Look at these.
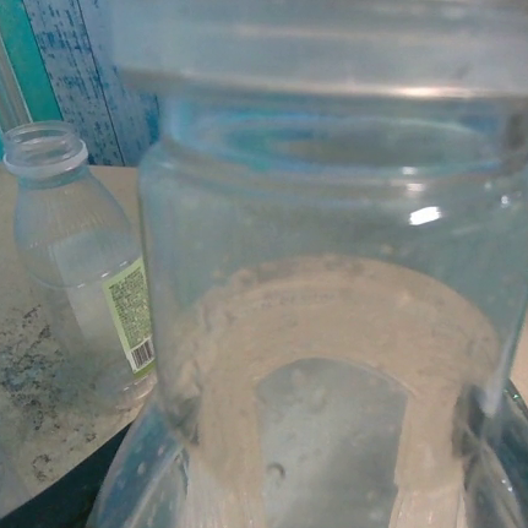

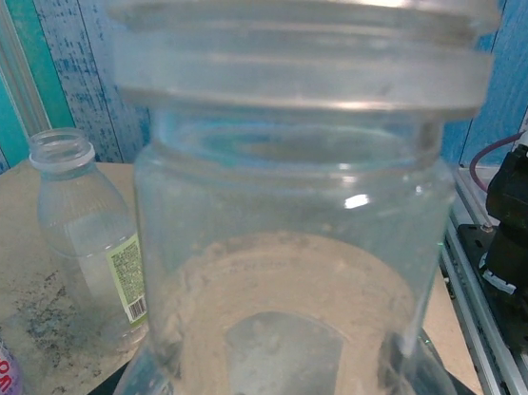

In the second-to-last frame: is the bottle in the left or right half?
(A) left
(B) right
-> (A) left
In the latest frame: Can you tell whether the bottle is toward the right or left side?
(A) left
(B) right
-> (A) left
